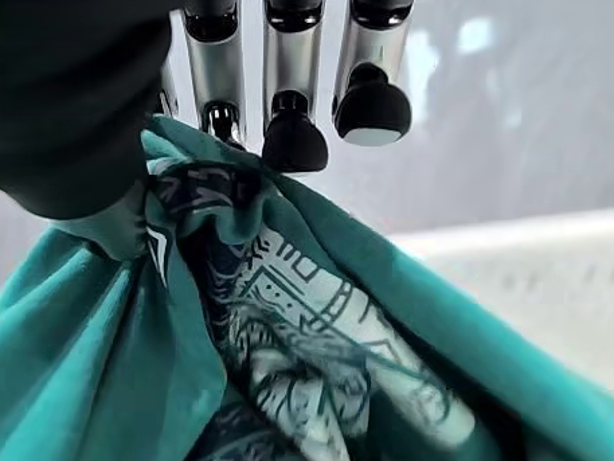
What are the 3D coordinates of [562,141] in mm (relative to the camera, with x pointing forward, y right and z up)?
(552, 296, 106)

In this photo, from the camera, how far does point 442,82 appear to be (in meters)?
0.542

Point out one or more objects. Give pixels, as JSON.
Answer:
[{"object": "cloth", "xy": [102, 411]}]

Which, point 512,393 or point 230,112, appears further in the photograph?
point 230,112

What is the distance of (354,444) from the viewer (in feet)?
0.233

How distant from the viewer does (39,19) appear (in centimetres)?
4.2

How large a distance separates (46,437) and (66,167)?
0.041 m

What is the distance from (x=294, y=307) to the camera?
75mm

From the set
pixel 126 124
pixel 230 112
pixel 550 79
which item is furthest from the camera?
pixel 550 79

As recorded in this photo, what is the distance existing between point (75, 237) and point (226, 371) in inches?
1.63

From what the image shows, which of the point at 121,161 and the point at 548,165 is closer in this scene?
the point at 121,161

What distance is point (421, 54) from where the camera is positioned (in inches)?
21.12

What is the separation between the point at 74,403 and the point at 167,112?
0.103 meters

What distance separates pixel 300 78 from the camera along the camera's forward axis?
0.140 meters

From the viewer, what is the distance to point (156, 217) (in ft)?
0.268

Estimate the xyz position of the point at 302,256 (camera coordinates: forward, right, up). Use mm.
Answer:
(77, -1, -5)

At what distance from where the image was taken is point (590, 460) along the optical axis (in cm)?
6.3
